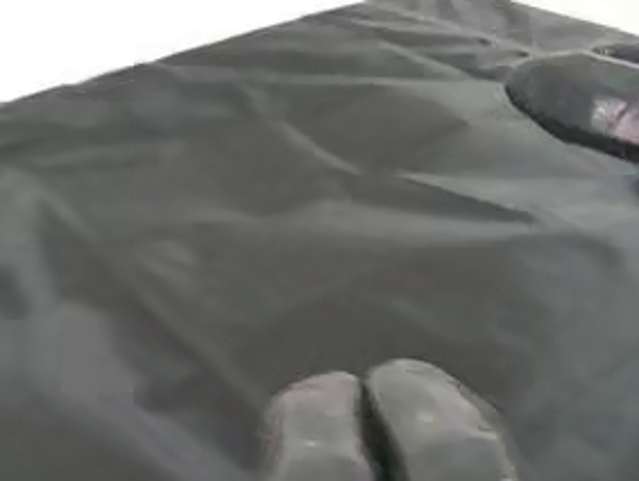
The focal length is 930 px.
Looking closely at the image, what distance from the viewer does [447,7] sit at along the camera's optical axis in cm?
83.0

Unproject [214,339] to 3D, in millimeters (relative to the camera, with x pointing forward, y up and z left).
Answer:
(361, -39, 41)

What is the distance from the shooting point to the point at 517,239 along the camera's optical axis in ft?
1.402

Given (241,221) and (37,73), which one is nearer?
(241,221)

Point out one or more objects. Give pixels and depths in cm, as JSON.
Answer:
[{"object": "wrinkled black cloth", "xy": [7, 332], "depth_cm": 36.1}]

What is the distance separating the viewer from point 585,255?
41.7 centimetres

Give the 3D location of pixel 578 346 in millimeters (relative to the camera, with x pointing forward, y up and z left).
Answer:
(360, -41, -100)

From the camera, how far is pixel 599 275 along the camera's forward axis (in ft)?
1.317

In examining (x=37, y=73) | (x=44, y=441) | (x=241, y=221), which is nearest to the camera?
(x=44, y=441)

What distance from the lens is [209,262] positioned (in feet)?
1.356

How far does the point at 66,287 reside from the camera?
385 millimetres

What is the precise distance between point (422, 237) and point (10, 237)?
0.189m

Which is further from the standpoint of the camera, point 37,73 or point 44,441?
point 37,73

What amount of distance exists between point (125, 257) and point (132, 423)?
111mm

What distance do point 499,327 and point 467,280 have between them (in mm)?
35

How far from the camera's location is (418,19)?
2.518ft

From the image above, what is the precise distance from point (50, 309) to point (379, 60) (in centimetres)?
39.6

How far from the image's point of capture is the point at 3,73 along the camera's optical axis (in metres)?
0.669
